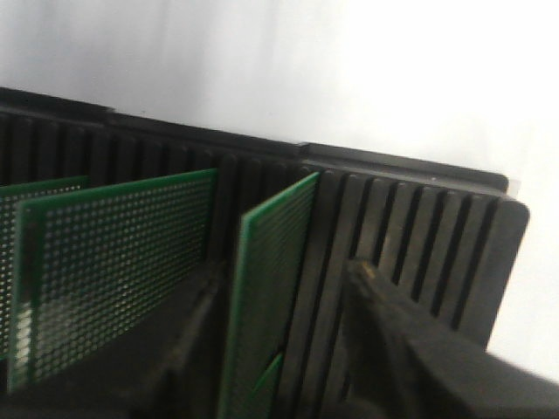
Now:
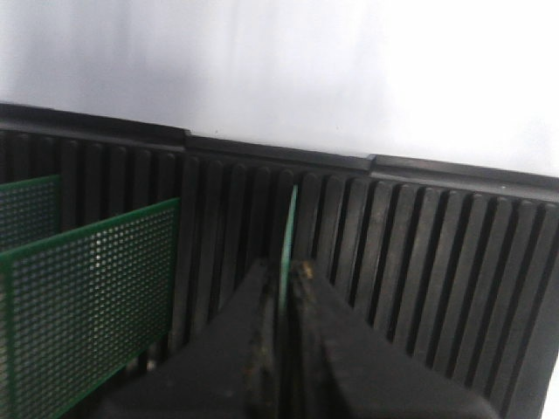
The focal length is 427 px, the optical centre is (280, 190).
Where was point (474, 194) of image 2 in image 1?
[399, 180]
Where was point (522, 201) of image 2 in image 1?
[448, 191]
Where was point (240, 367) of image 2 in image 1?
on the gripper
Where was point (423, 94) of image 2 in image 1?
[357, 81]
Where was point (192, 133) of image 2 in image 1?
[117, 111]
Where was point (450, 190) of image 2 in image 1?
[375, 176]
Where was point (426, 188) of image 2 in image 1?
[350, 172]
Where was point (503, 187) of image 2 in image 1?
[433, 178]
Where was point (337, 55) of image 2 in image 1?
[271, 37]
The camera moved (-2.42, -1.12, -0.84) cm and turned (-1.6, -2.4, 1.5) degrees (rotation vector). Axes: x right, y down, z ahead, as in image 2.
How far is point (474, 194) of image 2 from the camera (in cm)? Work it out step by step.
Same point in image 1: (399, 180)
Lens distortion: small
With the camera's turn undone = (399, 180) rotated by (1.6, 2.4, -1.5) degrees = (418, 164)
Shift in x = 418 - 474 = -56 px
Pixels from centre = 418 - 280 = 138 px
Depth = (focal length * move right - pixels from centre * move ahead) / shift = (427 * (-2.42) - 138 * (-0.84)) / (-56) = (-1033.34 - (-115.92)) / (-56) = -917.42 / (-56) = 16.4 cm
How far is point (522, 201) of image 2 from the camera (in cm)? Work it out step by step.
Same point in image 1: (448, 191)
Lens distortion: small
With the camera's turn undone = (448, 191) rotated by (1.6, 2.4, -1.5) degrees = (469, 174)
Shift in x = 469 - 522 = -53 px
Pixels from centre = 469 - 280 = 189 px
Depth = (focal length * move right - pixels from centre * move ahead) / shift = (427 * (-2.42) - 189 * (-0.84)) / (-53) = (-1033.34 - (-158.76)) / (-53) = -874.58 / (-53) = 16.5 cm
